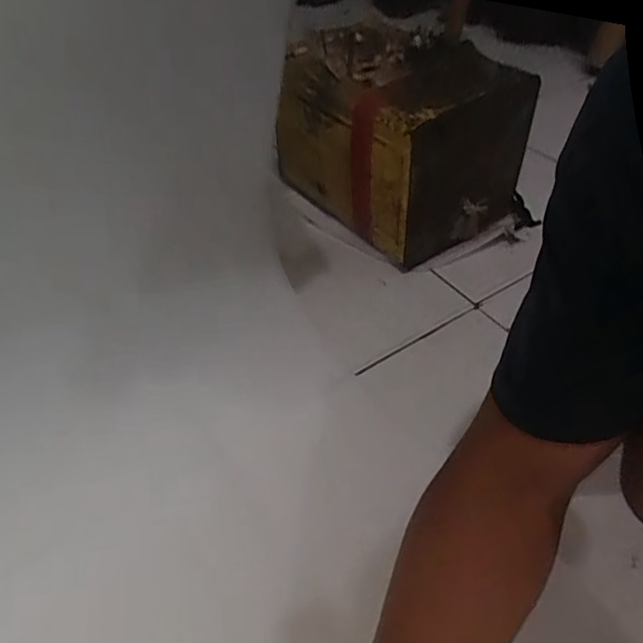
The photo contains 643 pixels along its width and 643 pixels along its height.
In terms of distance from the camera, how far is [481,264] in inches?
32.06

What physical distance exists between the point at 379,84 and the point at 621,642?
2.301 feet

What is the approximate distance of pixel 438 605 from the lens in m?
0.323

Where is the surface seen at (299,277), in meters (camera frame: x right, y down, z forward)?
(-0.033, -0.066, 0.788)

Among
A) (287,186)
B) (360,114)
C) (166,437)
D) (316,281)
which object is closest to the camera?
(166,437)

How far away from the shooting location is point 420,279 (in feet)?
2.627

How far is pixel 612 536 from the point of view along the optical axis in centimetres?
50.7

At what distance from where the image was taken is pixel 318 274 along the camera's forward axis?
0.801 m

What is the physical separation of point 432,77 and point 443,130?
119mm

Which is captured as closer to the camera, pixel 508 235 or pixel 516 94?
pixel 516 94

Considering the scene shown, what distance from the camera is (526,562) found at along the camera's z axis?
1.086 ft

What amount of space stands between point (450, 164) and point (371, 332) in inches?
10.02

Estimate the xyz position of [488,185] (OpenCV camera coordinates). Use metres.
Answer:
(0.251, -0.205, 0.796)

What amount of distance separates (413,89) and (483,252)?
0.866 feet

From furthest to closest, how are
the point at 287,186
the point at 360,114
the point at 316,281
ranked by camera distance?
the point at 287,186 > the point at 316,281 > the point at 360,114

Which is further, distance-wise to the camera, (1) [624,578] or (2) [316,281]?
(2) [316,281]

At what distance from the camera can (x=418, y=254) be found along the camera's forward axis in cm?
78.8

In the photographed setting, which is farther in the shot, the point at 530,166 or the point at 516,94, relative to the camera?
the point at 530,166

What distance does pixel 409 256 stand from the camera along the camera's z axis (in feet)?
2.566

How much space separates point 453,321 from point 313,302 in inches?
7.82

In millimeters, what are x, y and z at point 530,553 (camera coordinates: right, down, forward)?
(131, 146, 333)

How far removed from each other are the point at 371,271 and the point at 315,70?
1.118ft

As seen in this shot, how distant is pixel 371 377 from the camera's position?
0.681 metres
